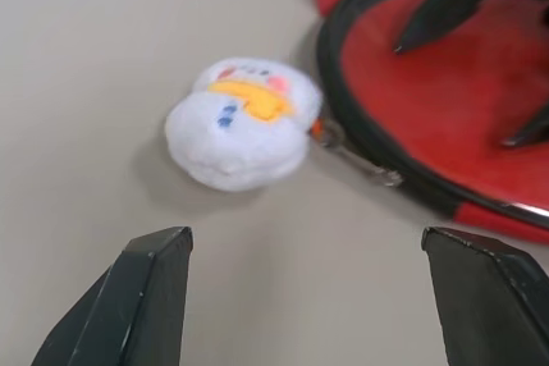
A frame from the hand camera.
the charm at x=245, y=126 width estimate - 2 inches
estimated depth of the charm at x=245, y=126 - 7 inches
